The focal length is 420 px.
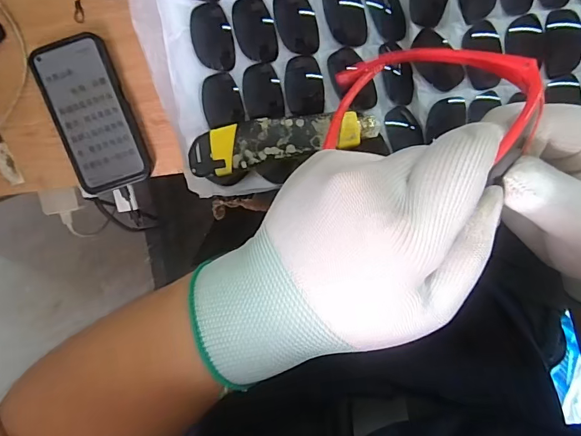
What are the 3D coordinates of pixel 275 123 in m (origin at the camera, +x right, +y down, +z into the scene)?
(-0.011, -0.079, 0.351)

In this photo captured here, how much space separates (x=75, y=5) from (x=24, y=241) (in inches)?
17.54

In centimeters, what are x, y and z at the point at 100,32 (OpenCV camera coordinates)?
(-20.8, -20.6, 48.6)

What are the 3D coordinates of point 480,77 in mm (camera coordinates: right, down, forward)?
(179, -132, 375)

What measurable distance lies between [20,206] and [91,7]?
41.2 cm

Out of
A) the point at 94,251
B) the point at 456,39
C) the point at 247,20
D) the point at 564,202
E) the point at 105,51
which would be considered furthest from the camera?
the point at 94,251

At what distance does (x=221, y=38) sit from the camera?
0.388 metres

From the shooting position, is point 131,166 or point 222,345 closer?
point 222,345

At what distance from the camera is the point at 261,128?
352 millimetres

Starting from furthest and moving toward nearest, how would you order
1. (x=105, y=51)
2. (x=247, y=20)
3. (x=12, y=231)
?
1. (x=12, y=231)
2. (x=105, y=51)
3. (x=247, y=20)

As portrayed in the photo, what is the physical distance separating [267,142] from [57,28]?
0.308m

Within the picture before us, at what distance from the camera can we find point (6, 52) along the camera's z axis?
506 mm

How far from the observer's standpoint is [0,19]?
0.492 metres

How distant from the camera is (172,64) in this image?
37.4 cm

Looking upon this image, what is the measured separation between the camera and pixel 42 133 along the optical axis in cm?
50.6

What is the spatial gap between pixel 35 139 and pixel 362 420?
0.461 m

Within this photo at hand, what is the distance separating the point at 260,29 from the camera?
39.0cm

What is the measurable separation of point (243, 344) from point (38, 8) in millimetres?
475

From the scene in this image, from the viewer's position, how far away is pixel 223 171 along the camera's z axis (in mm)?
358

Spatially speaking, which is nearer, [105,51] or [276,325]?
[276,325]

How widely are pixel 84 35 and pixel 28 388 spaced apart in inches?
14.68

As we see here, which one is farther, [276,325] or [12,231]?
[12,231]

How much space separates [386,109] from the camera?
36.6 cm
